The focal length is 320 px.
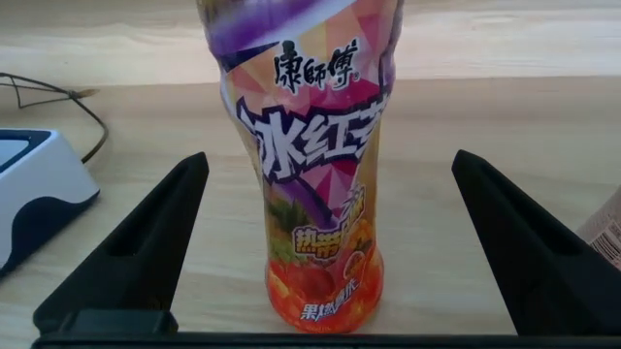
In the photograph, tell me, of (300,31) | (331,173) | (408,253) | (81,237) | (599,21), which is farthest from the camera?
(599,21)

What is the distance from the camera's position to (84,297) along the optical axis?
0.07 metres

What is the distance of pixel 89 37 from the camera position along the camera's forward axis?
54.9cm

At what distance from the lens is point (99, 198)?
0.30m

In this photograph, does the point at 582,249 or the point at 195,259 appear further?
the point at 195,259

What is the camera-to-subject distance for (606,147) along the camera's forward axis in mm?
295

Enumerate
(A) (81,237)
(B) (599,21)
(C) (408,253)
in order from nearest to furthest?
1. (C) (408,253)
2. (A) (81,237)
3. (B) (599,21)

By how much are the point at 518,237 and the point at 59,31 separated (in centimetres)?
73.5

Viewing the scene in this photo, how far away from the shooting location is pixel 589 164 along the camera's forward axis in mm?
279

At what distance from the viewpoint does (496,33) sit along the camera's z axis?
41.0cm

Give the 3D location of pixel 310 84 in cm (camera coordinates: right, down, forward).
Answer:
(0.0, -2.4, 8.3)

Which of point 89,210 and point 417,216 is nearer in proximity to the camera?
point 417,216

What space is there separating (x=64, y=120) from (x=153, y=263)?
1.705 feet

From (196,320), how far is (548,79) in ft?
1.62

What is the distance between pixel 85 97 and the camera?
547 mm

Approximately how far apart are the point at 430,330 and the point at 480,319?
0.100ft

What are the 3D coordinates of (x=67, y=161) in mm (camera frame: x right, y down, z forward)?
(-205, -11, 266)

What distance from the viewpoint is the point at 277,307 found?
16.8cm

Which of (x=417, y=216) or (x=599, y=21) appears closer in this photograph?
(x=417, y=216)

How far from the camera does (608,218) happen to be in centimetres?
13.9

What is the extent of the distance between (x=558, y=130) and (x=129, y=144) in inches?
18.98

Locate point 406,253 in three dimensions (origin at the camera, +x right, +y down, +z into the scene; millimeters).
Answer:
(67, 55, 220)
